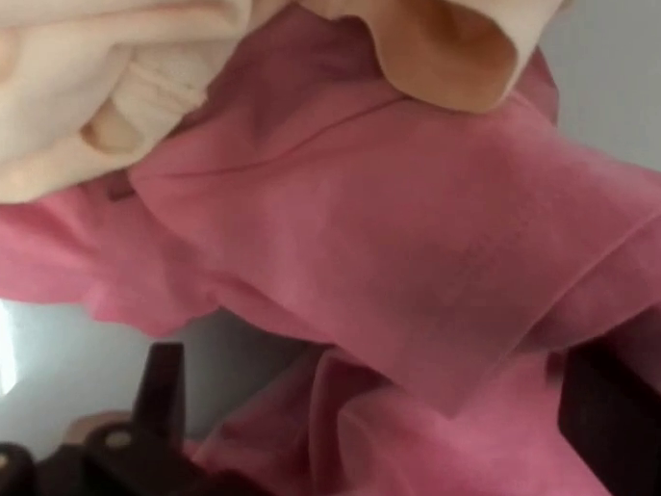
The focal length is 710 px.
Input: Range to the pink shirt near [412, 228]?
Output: That's 14.5 centimeters.
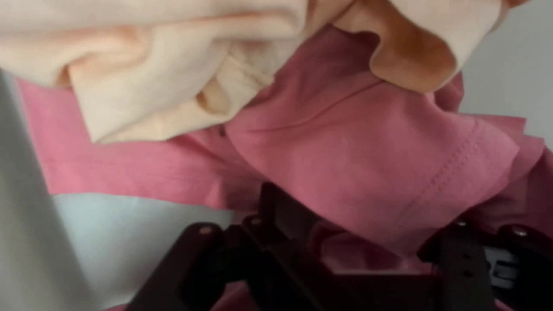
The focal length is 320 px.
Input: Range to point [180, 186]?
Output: That's 15.9 centimeters.
